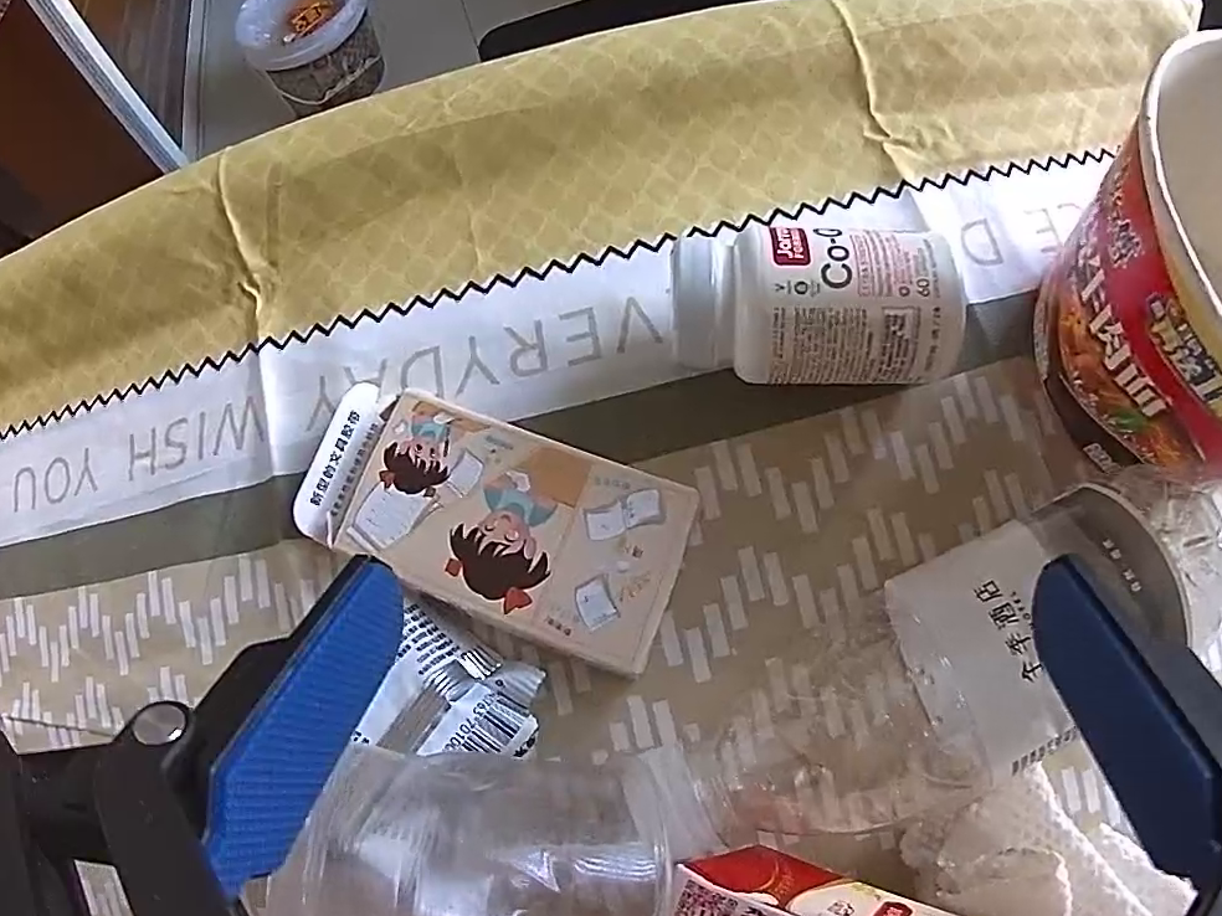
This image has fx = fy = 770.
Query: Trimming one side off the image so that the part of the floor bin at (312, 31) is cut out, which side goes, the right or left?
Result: left
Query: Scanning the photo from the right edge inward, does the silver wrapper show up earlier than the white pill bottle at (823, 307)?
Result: no
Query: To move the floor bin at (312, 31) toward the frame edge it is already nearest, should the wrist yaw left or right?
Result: right
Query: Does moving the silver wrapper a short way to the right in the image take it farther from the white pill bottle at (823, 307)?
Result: no
